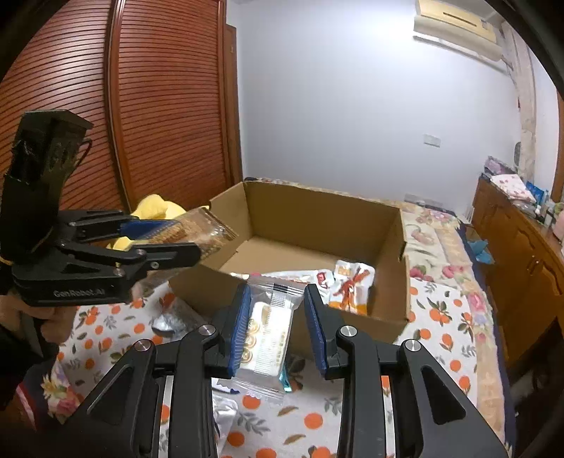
### So how far is the white wafer pack at (266, 326) from point (176, 72)?
Best guess: 114.7 cm.

### Which sits in front relative to the camera, point (228, 94) or point (176, 72)?
Pretty sure it's point (176, 72).

### Of the white wafer pack at (266, 326) and point (290, 148), is the latter farther from the camera?
yes

### Tell me the distance from the camera to point (249, 163).
I'd say 240.1 cm.

### Point (118, 245) or point (225, 85): which one is nearer the camera?
Pretty sure it's point (118, 245).

### Range to point (386, 104)?
Estimated at 149.6 cm.

### Estimate the real-world distance between point (225, 85) and point (118, 245).
That's roughly 108.1 cm.

### Let me check the distance from point (290, 148) to point (249, 163).
About 54.2 cm, straight-line.

